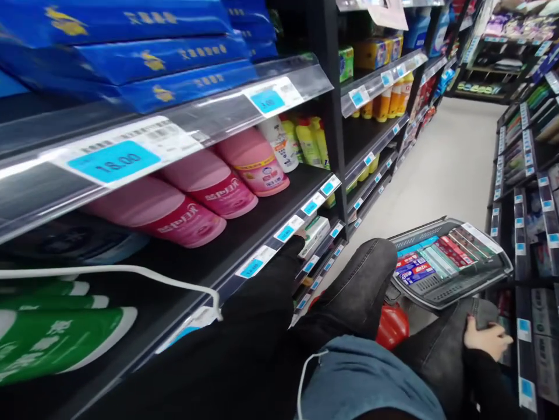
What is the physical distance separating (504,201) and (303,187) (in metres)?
1.400

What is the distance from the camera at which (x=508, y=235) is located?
0.653 m

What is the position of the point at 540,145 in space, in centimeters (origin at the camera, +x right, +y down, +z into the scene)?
(168.0, -59.2, 67.7)

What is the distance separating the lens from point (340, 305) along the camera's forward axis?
1.397 feet

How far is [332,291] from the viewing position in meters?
0.484

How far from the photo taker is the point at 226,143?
397 millimetres

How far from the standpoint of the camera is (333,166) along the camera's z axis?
485mm

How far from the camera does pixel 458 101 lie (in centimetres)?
174.9

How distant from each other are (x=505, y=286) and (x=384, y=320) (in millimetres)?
722

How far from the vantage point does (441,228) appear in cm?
70.9

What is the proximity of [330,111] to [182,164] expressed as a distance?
27.2cm

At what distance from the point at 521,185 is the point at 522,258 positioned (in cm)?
63.8

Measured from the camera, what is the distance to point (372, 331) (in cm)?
39.5

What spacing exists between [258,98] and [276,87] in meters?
0.037

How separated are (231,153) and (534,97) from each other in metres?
2.300

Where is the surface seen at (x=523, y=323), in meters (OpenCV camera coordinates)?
(0.818, 0.551, 0.388)

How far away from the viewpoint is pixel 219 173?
15.90 inches

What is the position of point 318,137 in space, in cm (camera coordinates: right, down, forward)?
(9.1, -23.5, 46.2)
